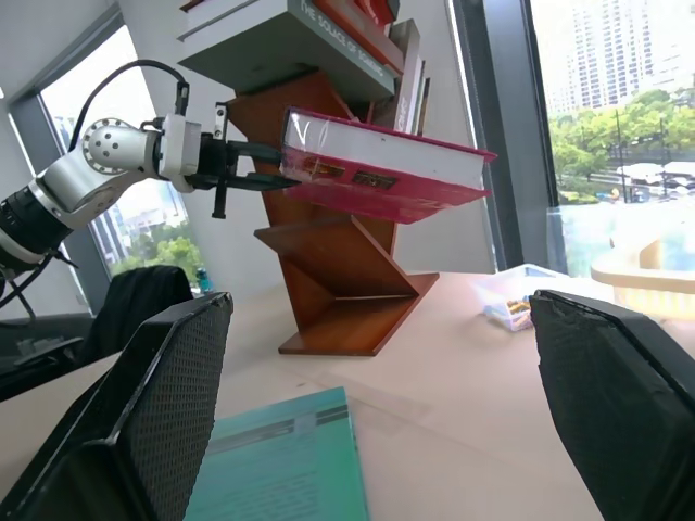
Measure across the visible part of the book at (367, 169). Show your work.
Physical size ≈ 17.7 cm
Endpoints: (281, 150), (485, 197)
Apparent size = √((485 - 281)² + (197 - 150)²) = 209 px
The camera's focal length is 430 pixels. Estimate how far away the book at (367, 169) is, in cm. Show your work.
Distance from the camera = focal length × physical size / apparent size = 430 × 17.7 / 209 = 36.4 cm
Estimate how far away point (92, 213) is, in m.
0.437
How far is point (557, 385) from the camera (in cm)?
8.7
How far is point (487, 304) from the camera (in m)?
0.535
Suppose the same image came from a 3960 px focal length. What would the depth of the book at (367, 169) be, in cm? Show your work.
Distance from the camera = focal length × physical size / apparent size = 3960 × 17.7 / 209 = 335.4 cm
